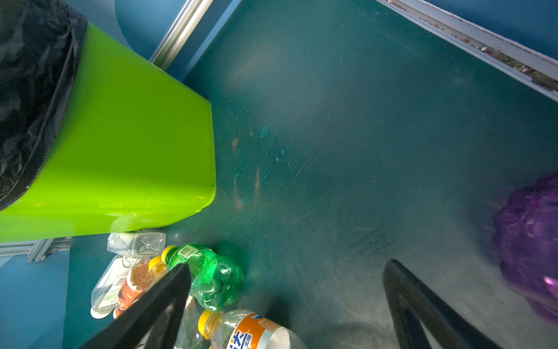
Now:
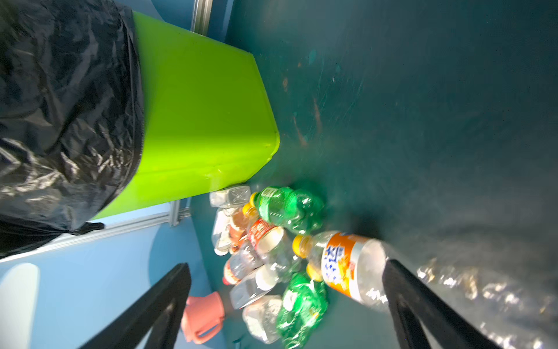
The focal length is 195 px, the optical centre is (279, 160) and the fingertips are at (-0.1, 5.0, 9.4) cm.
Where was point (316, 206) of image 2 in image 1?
[235, 278]
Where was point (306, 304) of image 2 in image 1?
out of view
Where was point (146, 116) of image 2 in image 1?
[57, 142]
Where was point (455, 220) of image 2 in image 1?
[349, 317]
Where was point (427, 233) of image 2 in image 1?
[327, 326]
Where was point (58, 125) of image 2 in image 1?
out of view
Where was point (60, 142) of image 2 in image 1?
out of view
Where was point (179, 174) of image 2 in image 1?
[76, 214]
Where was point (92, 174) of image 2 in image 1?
out of view
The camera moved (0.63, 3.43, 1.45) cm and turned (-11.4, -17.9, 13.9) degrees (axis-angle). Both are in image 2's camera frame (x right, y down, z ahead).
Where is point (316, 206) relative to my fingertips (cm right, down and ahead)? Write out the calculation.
In image 1: (235, 278)
Lens distortion: small, but non-square pixels can throw off triangulation
Depth ≈ 28.4 cm
Right of the camera ≈ 5.4 cm
Down from the camera ≈ 6.2 cm
From the fingertips = (right, down, depth) - fingertips = (5.4, 6.2, 28.4) - (-0.1, 5.0, 9.4) = (5.5, 1.2, 19.0) cm
Would closing now pinch that exact spot? no
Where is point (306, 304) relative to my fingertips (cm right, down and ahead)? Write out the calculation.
In image 1: out of view, so can't triangulate
Depth ≈ 30.4 cm
Right of the camera ≈ 4.2 cm
Down from the camera ≈ 21.0 cm
From the fingertips = (right, down, depth) - fingertips = (4.2, 21.0, 30.4) - (-0.1, 5.0, 9.4) = (4.3, 16.0, 21.0) cm
Would closing now pinch that exact spot? no
